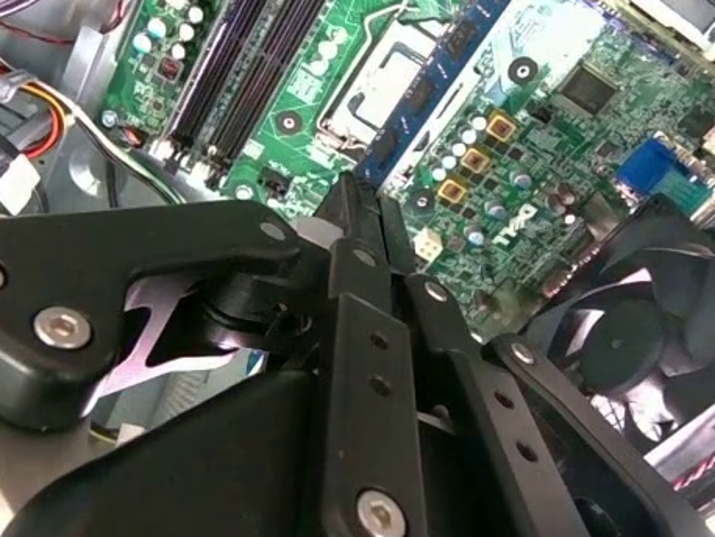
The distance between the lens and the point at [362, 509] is 2.6 in.
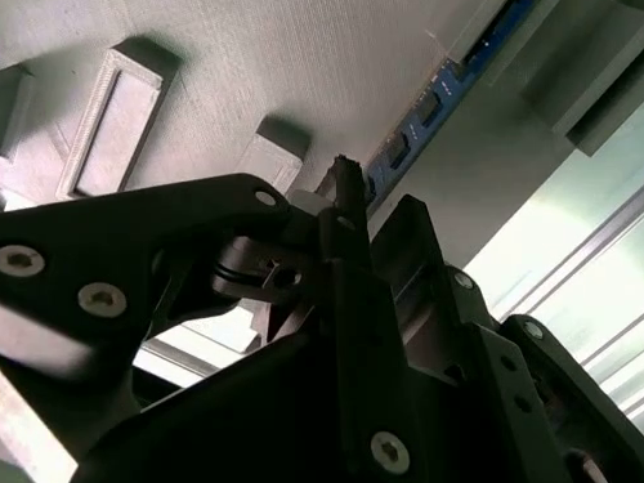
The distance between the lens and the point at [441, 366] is 4.1 in.
